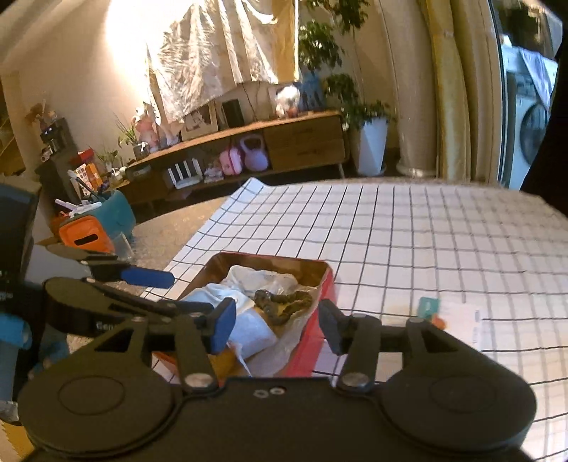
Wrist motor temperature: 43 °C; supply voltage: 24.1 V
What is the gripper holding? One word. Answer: Nothing
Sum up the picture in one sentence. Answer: Robot grippers are positioned around an open box of crumpled bags and soft items on a white tiled surface in a furnished room.
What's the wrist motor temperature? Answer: 43 °C
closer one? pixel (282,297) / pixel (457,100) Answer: Pixel (282,297)
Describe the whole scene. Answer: A black gripper faces an open reddish-brown box filled with crumpled plastic, light blue material and a brownish bunched item, set on a white tiled surface with dark grid lines. Another black robot arm reaches in from the left, and a small teal block lies on the right side of the surface. Behind are a wooden shelf unit with assorted items, green plants, curtains and a front-loading washing machine.
